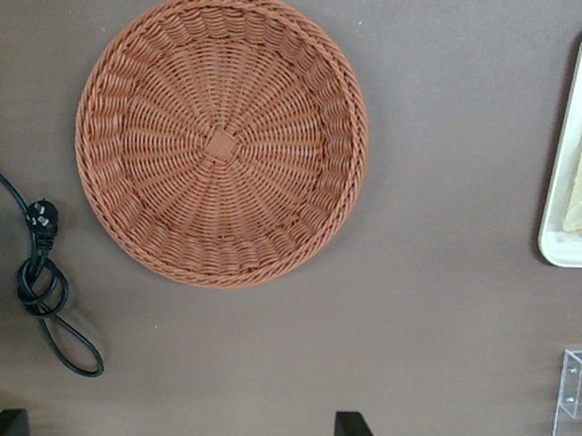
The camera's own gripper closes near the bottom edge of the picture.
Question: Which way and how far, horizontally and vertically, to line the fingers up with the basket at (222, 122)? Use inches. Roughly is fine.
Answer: right 1, then up 5

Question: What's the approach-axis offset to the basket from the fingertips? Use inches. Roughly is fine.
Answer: 16

